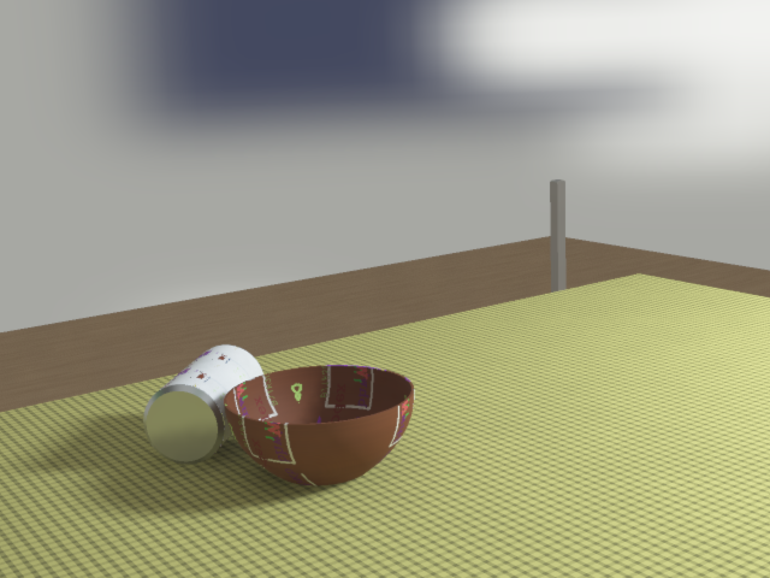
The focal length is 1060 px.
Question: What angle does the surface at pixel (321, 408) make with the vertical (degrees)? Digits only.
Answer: 32

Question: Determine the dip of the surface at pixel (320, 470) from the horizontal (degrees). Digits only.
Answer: 51

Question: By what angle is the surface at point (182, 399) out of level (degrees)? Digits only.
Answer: 90

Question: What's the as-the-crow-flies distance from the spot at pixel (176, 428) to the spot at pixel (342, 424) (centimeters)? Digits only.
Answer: 16.1

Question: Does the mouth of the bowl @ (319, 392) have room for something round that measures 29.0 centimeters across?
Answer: no

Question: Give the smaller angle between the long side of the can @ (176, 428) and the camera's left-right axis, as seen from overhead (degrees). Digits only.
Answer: 80

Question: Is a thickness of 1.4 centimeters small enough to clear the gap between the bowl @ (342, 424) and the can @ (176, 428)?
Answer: no

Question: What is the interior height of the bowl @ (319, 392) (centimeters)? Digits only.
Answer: 5.4

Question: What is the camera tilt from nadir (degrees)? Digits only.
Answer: 78

